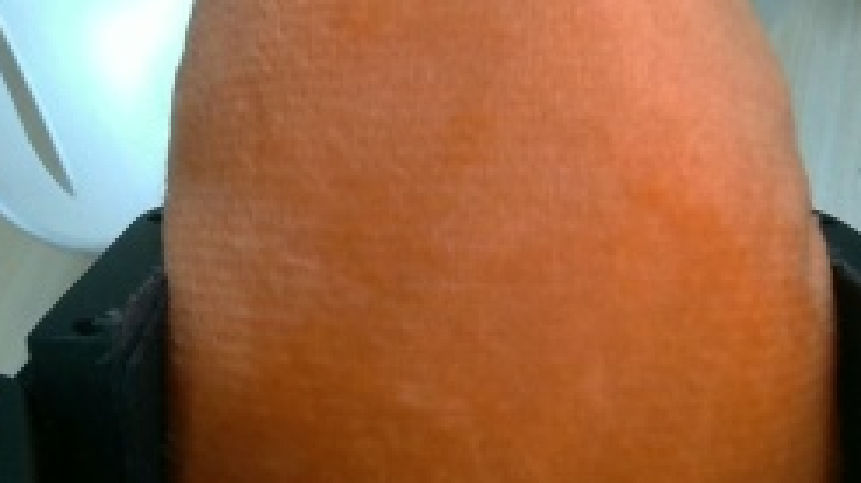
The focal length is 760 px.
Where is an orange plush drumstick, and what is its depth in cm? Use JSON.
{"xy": [502, 362], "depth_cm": 6.4}
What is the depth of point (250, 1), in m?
0.071
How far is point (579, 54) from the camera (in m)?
0.067
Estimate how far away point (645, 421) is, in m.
0.064
